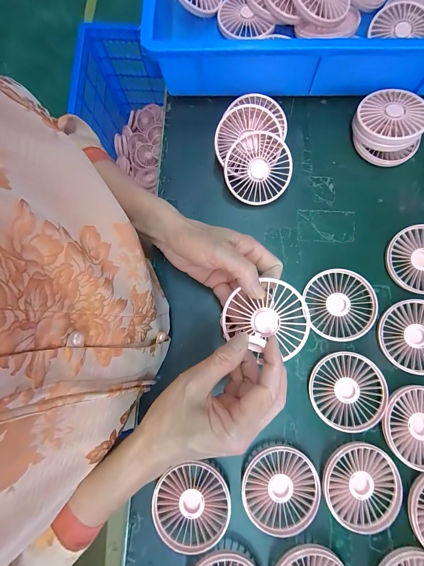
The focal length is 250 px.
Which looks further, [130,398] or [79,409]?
[130,398]

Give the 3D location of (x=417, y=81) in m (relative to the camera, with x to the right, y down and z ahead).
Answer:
(0.275, -0.267, 0.315)

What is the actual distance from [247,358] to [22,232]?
203mm

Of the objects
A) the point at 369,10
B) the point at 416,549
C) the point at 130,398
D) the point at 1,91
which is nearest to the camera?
the point at 1,91

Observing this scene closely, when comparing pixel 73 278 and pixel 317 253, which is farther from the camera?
pixel 317 253

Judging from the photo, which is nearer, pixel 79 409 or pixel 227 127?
pixel 79 409

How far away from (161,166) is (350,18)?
0.332 m

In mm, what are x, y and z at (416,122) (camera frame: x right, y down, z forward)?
(260, -202, 301)

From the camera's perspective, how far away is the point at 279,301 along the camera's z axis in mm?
253

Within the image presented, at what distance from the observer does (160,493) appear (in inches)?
11.96

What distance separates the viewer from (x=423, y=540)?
26.5 centimetres

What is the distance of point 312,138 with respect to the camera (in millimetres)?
357

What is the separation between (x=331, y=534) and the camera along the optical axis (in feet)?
0.951

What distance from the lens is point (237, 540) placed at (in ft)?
0.989

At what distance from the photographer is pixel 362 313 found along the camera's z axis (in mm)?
308

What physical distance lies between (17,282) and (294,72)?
0.386m

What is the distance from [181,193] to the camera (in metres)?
0.365

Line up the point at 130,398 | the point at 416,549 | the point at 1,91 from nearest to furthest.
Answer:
the point at 1,91, the point at 130,398, the point at 416,549

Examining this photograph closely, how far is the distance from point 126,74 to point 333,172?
909mm

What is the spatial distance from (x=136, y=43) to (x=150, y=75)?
10.0cm

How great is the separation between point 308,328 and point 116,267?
7.46 inches

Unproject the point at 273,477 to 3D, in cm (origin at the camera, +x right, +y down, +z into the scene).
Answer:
(7.2, 22.3, 29.3)

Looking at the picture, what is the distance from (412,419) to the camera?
287mm
